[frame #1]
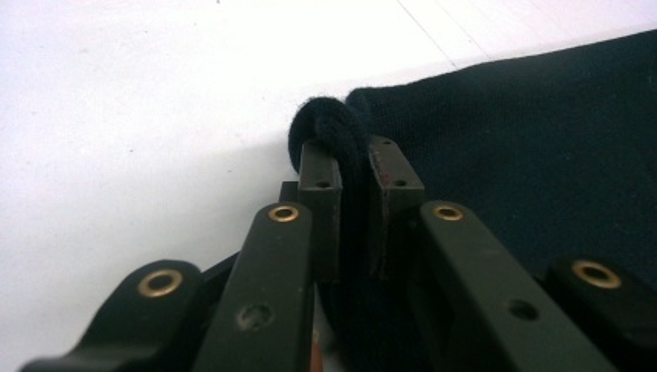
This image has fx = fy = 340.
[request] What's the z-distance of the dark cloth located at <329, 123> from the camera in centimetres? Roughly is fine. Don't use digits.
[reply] Ten centimetres
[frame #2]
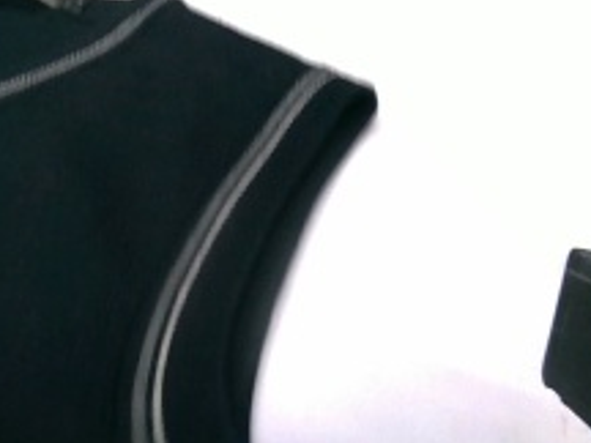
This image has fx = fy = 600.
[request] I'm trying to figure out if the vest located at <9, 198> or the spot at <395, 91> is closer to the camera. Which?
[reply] The vest located at <9, 198>
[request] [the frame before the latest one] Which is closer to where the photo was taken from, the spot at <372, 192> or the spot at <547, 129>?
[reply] The spot at <372, 192>
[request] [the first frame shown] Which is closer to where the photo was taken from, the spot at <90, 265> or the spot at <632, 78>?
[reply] The spot at <90, 265>
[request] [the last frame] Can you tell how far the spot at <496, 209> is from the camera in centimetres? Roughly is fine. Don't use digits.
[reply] Twenty-one centimetres
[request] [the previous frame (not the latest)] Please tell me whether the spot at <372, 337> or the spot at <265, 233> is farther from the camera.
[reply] The spot at <372, 337>
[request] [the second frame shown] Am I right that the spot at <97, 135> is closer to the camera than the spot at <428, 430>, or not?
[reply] No
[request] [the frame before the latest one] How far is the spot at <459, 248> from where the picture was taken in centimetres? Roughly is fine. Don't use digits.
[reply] Six centimetres
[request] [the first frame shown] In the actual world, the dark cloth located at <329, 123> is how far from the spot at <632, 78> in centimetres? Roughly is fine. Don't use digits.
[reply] Twenty centimetres
